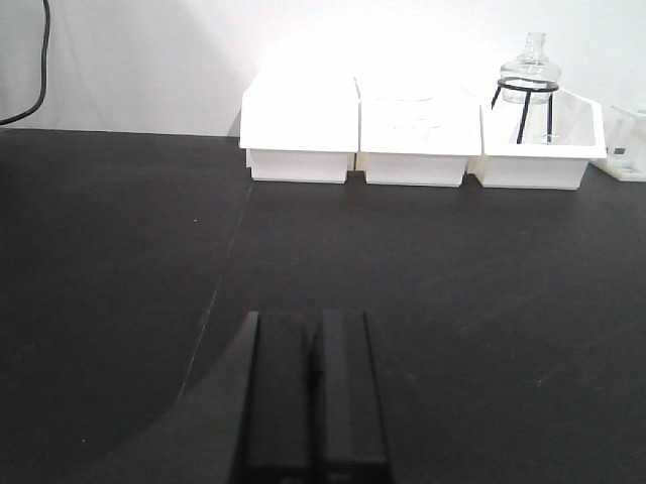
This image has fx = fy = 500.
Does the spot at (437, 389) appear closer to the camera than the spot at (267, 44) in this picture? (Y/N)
Y.
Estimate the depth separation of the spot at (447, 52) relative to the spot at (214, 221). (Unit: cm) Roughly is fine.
About 24 cm.
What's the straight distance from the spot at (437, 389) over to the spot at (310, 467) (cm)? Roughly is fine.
About 29 cm.
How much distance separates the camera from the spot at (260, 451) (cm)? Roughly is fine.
About 8 cm.
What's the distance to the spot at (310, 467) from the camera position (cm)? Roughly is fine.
About 7 cm.
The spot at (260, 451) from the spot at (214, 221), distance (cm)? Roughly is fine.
About 50 cm.
